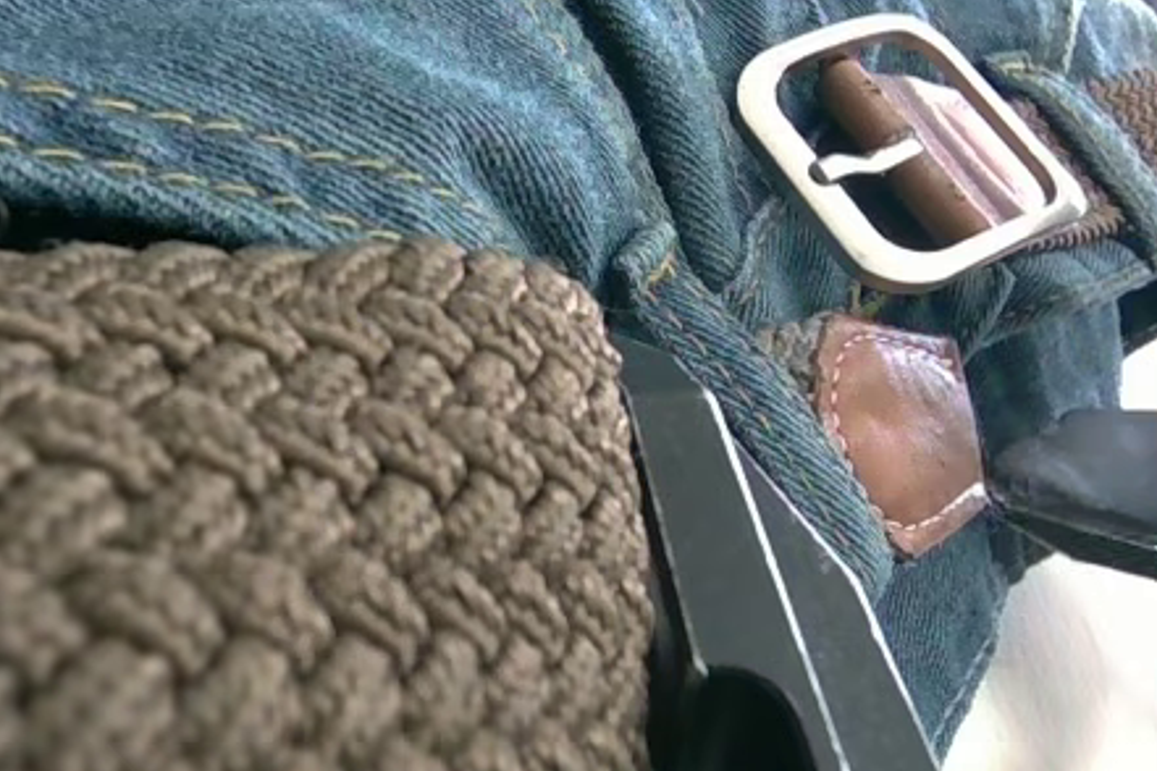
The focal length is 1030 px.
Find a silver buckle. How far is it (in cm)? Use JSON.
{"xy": [893, 266], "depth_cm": 13.0}
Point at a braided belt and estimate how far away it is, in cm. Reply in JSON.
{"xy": [93, 614], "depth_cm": 4.4}
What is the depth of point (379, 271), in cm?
6.3
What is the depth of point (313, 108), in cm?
8.5
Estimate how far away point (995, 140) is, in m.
0.155
